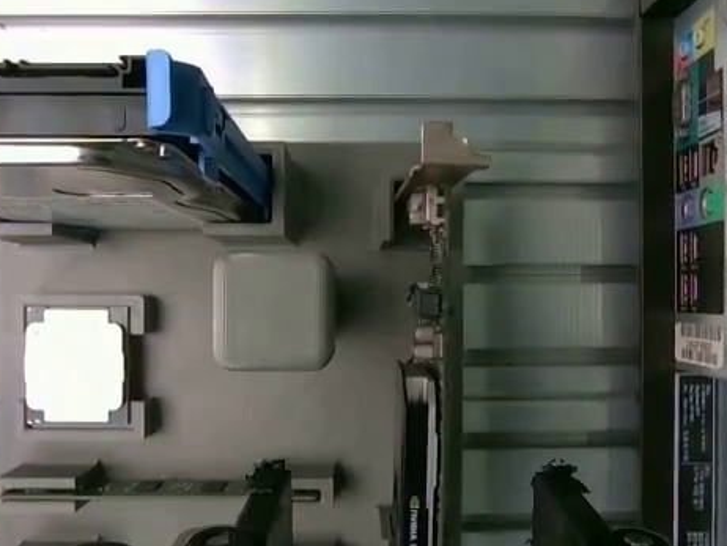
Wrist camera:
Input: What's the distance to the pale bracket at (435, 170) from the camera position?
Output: About 0.179 metres.
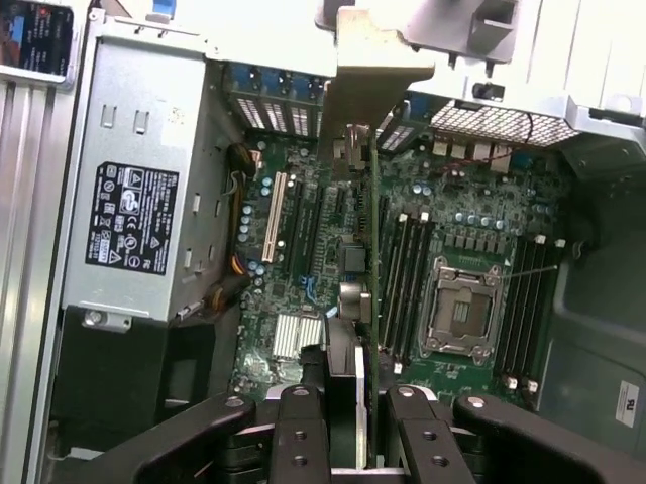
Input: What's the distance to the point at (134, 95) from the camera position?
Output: About 0.239 metres.
